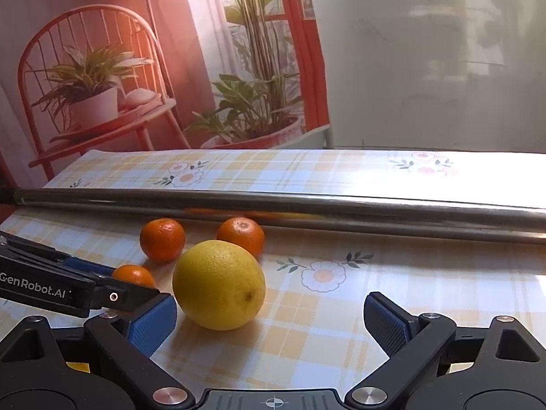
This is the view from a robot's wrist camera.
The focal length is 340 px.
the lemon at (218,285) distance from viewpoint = 182mm
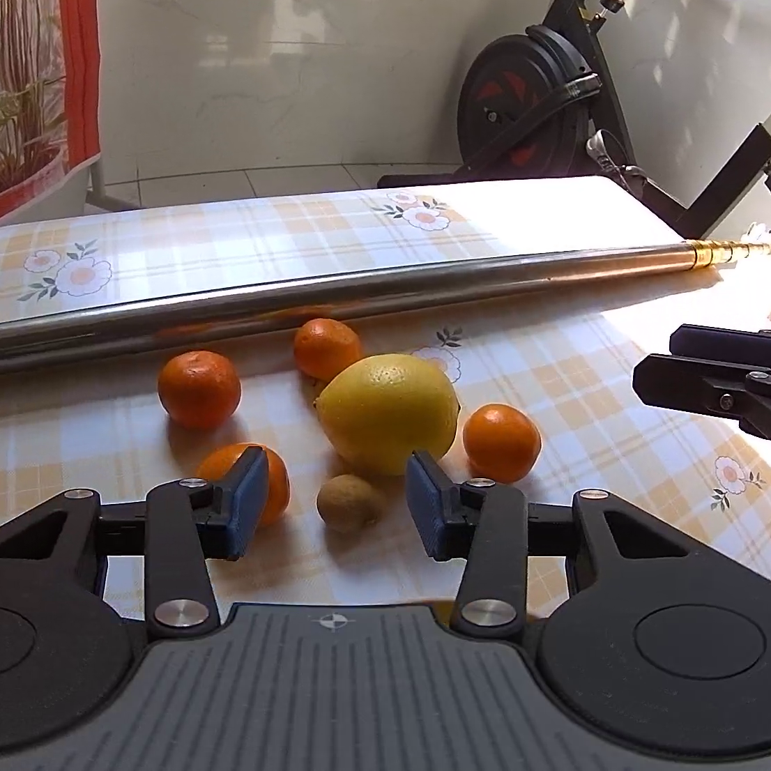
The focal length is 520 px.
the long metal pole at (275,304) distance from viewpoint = 280mm
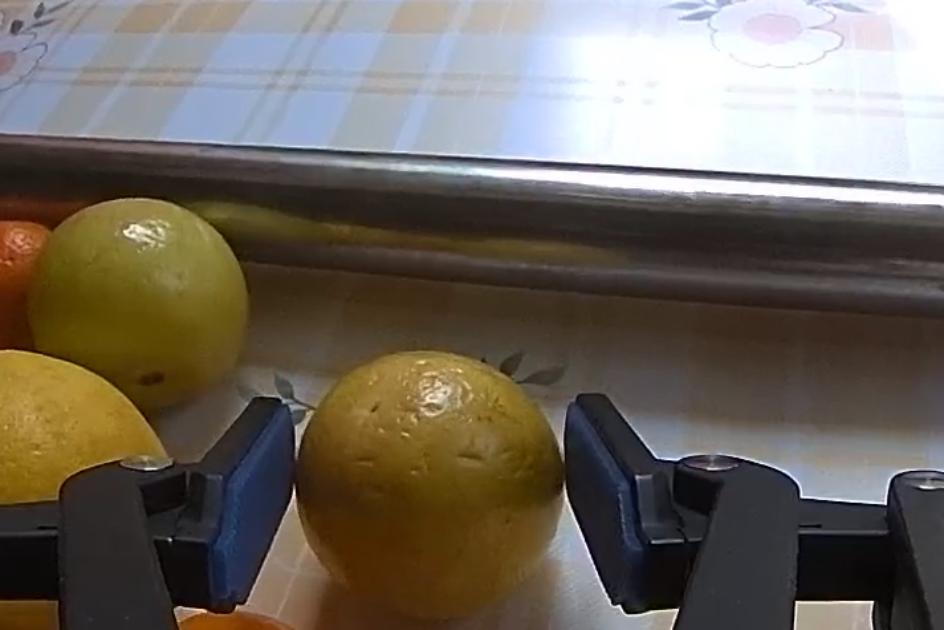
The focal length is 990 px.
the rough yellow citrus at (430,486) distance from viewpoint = 130mm
